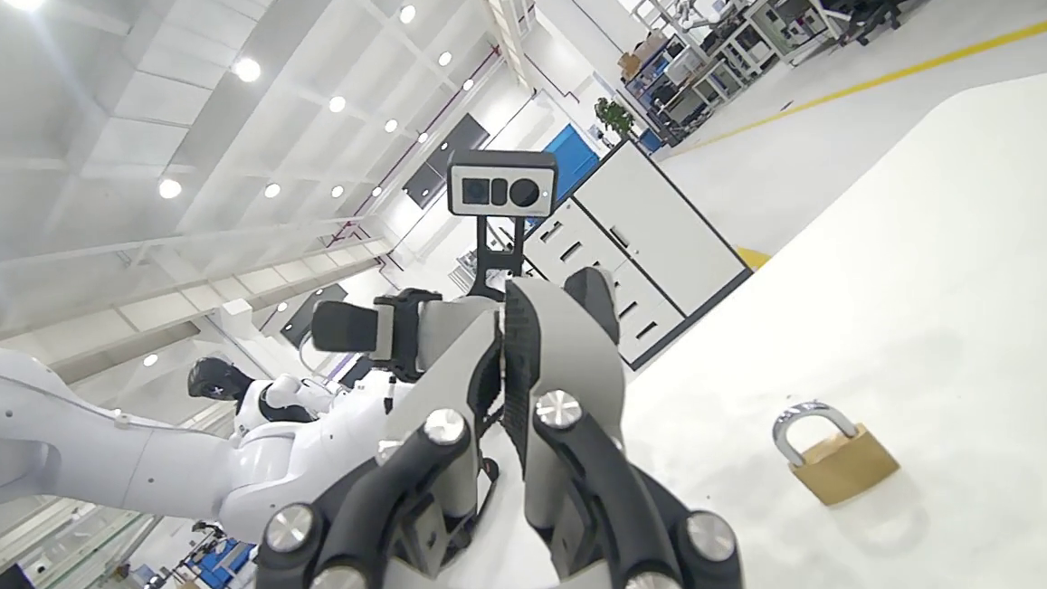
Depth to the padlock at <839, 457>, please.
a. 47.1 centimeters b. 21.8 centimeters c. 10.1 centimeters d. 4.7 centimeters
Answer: b
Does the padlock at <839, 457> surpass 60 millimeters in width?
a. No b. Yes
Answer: a
